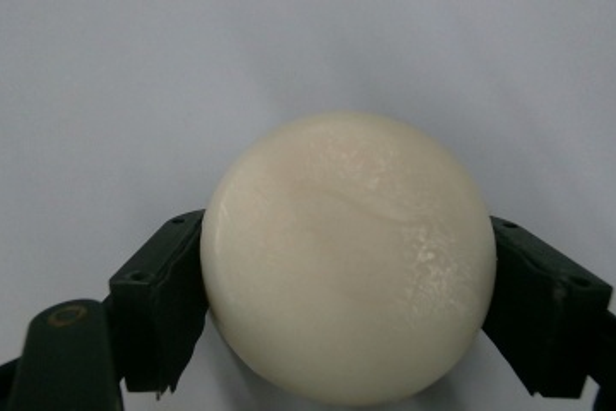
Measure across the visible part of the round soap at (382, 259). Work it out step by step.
Actual size ≈ 5.8 cm
Endpoints: (202, 259), (495, 259)
Apparent size = 495 - 202 = 293 px
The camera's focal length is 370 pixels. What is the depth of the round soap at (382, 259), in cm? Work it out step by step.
Distance = focal length * actual size / apparent size = 370 * 5.8 / 293 = 7.3 cm
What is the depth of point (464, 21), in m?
0.128
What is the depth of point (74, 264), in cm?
10.8
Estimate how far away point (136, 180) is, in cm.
11.4
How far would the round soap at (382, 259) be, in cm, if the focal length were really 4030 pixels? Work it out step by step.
Distance = focal length * actual size / apparent size = 4030 * 5.8 / 293 = 79.8 cm
